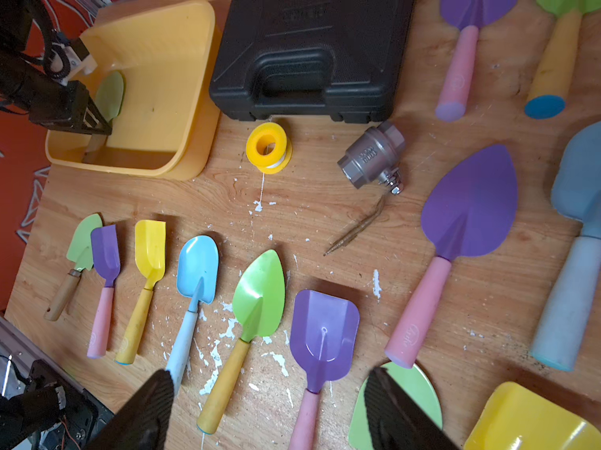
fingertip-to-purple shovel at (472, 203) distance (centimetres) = 27
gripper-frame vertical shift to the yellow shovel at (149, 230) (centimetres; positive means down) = 10
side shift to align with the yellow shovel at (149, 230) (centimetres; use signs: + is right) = -20
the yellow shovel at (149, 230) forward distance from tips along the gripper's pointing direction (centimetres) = 32
